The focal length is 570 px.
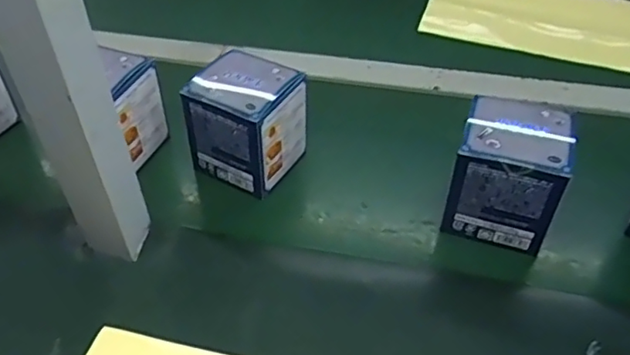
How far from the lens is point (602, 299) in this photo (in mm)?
459

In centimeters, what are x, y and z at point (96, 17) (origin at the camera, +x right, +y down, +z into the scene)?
(-39.4, -28.9, 102.3)

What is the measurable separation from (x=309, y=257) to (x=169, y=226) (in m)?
0.125

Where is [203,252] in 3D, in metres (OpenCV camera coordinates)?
(-0.094, 0.063, 0.481)

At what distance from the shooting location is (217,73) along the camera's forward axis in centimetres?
49.8

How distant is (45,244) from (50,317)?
61 mm

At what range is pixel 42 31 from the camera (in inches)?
12.44

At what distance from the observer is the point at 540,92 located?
64.9 centimetres

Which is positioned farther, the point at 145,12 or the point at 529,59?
the point at 145,12

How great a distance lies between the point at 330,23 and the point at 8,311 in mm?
653

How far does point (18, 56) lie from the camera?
0.333 meters

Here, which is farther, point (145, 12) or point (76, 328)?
point (145, 12)

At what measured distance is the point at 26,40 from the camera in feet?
1.061

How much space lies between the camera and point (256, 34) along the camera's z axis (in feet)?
3.284

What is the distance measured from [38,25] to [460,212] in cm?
33.9

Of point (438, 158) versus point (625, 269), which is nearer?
point (625, 269)

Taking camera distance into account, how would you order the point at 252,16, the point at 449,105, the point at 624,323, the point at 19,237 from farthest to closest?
the point at 252,16 > the point at 449,105 > the point at 19,237 > the point at 624,323

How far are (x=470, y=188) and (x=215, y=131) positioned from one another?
219 mm

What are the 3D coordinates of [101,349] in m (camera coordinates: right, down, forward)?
(-0.155, 0.125, 0.410)

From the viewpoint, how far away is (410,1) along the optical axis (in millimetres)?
826

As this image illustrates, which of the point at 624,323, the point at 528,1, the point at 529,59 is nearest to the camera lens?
the point at 624,323

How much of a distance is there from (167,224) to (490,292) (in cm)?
27.5

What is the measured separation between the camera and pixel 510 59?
72.1 centimetres
